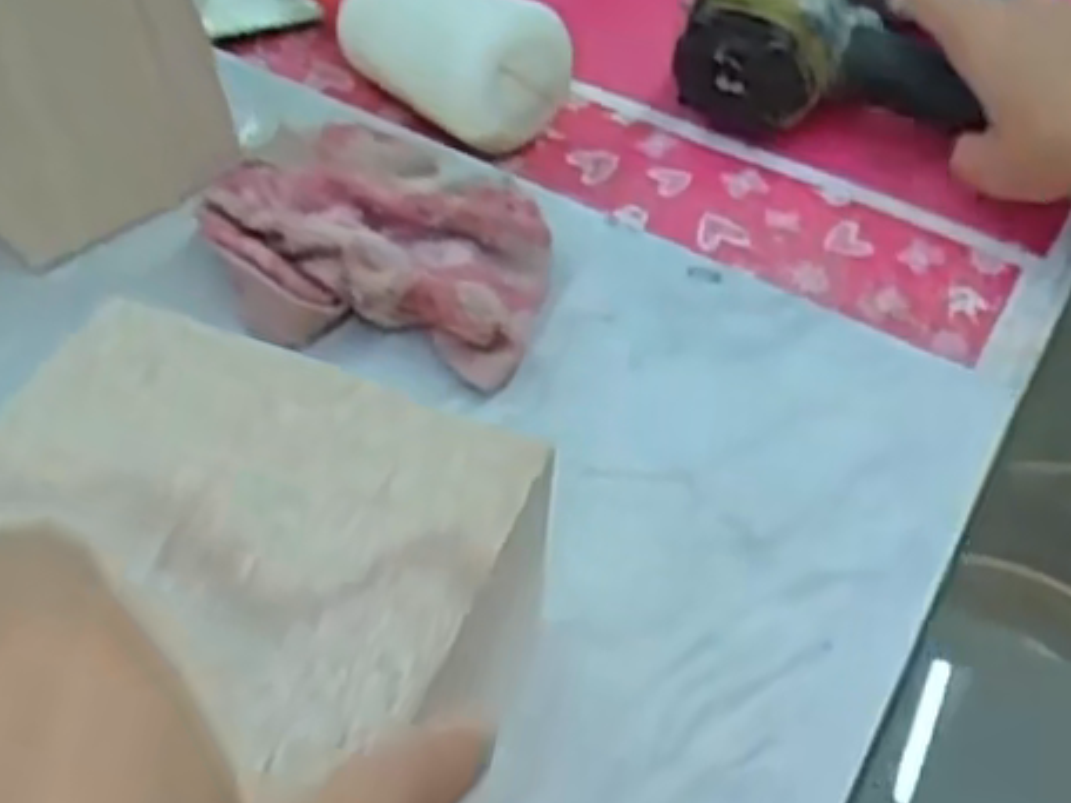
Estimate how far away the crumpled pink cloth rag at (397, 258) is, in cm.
50.9
